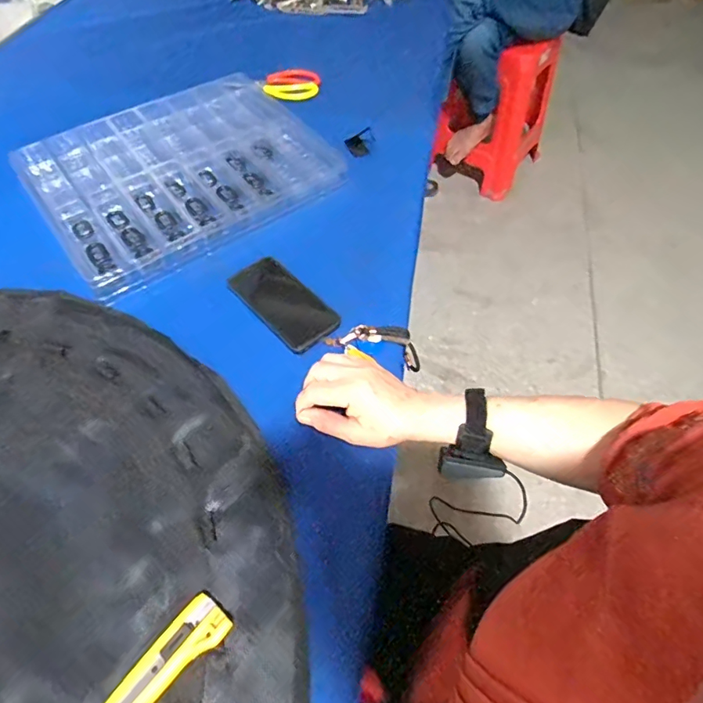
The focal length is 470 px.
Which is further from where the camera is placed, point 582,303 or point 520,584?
point 582,303

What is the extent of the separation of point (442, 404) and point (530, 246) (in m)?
1.55

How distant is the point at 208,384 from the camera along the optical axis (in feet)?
1.85

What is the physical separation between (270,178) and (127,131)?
274mm

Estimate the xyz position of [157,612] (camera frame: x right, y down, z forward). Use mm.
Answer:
(-177, 238, 429)

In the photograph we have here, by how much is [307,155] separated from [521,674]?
78.6 centimetres

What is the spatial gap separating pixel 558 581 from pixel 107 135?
3.000ft

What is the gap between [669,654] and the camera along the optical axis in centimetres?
22.1

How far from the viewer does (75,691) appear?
397mm

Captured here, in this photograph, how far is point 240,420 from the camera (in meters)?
0.54

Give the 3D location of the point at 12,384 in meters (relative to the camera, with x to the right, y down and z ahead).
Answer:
(-0.401, 0.039, 0.556)

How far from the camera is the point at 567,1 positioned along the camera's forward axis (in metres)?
1.58

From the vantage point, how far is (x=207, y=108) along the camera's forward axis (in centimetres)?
87.1

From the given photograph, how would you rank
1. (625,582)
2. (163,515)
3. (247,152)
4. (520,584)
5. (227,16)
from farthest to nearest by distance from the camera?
(227,16), (247,152), (163,515), (520,584), (625,582)

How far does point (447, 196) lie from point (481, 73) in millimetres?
476

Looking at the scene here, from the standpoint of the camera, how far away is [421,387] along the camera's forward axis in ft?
4.65

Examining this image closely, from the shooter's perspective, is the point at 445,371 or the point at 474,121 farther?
the point at 474,121

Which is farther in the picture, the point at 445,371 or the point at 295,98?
the point at 445,371

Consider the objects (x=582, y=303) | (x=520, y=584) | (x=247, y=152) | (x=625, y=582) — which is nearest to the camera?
(x=625, y=582)

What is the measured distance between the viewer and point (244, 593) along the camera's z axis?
0.44 metres

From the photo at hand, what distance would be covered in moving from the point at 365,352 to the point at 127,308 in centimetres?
34.2

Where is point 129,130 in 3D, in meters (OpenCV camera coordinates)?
(-0.387, -0.385, 0.820)

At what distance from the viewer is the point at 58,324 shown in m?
0.61
